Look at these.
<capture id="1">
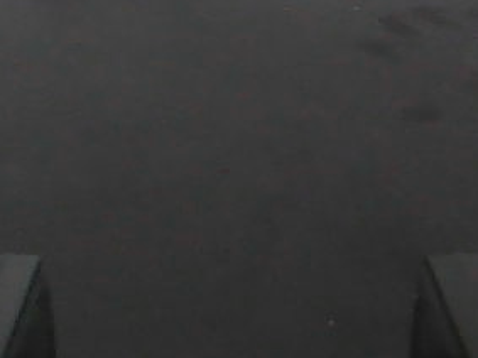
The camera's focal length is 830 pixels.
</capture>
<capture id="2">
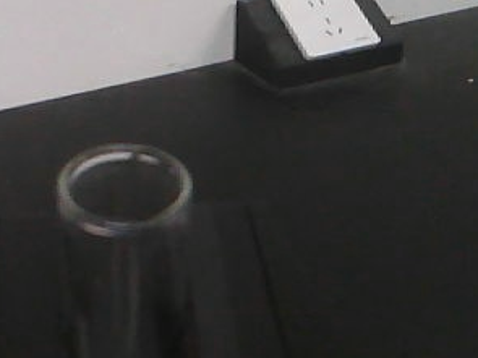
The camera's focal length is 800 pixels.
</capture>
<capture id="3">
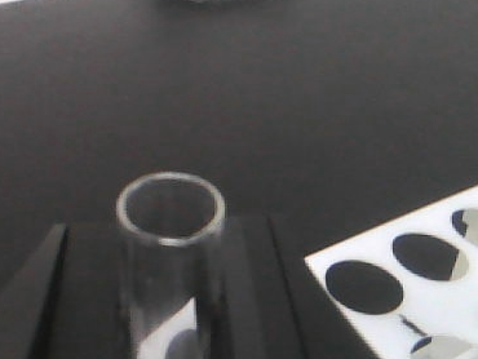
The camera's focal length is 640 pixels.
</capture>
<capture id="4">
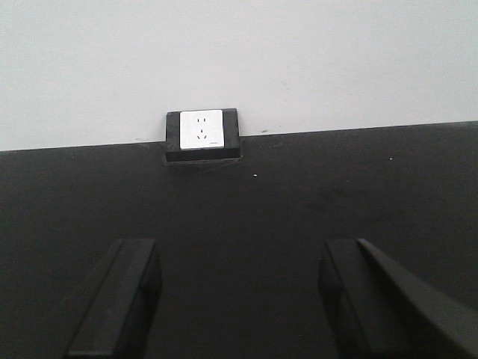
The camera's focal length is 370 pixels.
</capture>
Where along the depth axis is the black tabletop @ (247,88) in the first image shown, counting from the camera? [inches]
21.8 in
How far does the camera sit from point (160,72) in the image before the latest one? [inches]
20.4 in
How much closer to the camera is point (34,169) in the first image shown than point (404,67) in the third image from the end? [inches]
12.9 in
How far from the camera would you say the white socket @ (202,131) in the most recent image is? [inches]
28.7 in
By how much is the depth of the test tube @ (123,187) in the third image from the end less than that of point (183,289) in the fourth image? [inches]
14.6 in
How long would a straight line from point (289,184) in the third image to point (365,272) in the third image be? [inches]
7.6 in
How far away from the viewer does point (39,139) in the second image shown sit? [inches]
27.1 in
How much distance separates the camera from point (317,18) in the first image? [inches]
23.8 in
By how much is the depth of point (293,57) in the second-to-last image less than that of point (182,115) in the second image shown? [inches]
7.1 in
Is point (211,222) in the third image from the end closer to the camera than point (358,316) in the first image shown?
yep
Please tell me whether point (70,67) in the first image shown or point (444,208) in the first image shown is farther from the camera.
point (70,67) in the first image shown
